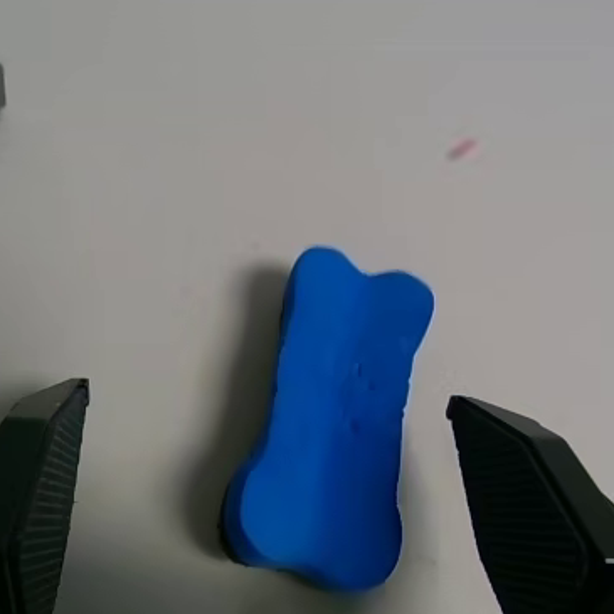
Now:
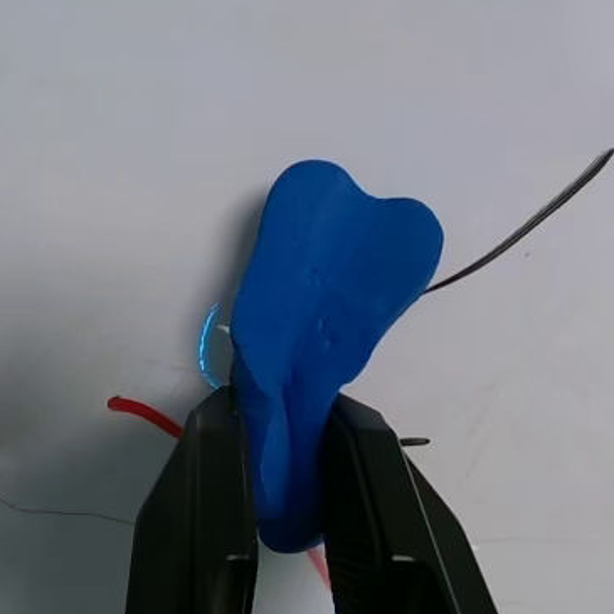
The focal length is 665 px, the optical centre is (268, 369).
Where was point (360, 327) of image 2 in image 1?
moved
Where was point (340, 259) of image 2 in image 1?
moved
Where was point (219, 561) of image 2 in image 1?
on the gripper
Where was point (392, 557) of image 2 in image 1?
on the gripper
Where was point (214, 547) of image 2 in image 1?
on the gripper
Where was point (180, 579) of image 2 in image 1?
on the gripper
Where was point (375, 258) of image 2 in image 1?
moved
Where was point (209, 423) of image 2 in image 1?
on the gripper
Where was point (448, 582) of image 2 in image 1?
on the gripper
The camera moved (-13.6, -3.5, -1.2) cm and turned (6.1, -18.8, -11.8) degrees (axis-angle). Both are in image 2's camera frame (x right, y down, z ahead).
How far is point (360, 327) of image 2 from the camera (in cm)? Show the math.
Match in image 1: it moved, so can't triangulate
Estimated depth ≈ 12.8 cm
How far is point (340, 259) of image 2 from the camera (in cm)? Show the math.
Match in image 1: it moved, so can't triangulate
Estimated depth ≈ 13.1 cm
